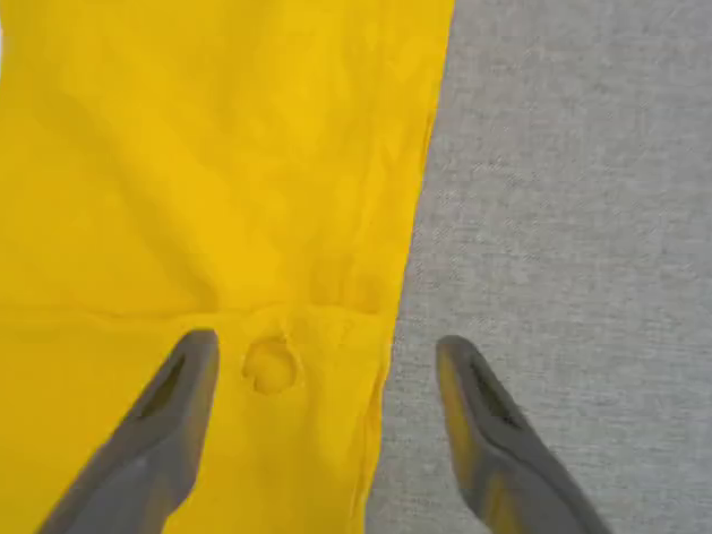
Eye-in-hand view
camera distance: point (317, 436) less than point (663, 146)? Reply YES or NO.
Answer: YES.
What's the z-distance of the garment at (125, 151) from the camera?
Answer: Around 0.165m.
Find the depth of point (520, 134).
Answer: Somewhere near 0.171m.
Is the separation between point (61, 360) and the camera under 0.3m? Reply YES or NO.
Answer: YES.
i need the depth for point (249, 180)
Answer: I'd estimate 0.164m.
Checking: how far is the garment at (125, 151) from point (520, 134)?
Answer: Roughly 0.118m.
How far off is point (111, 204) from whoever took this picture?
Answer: 0.165m.
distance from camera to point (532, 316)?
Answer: I'd say 0.163m.
